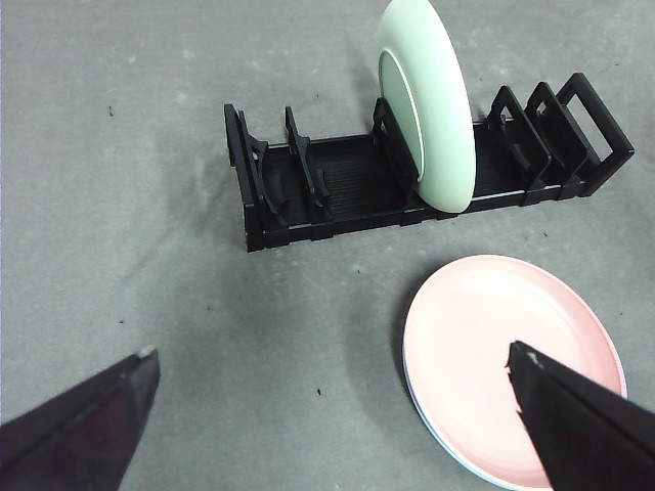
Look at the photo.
remaining end effector advance to the pink plate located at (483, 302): 0.294 m
the black plate rack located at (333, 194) forward offset from the fingertips along the tool axis: 0.374 m
the pink plate horizontal side vs hand: Right
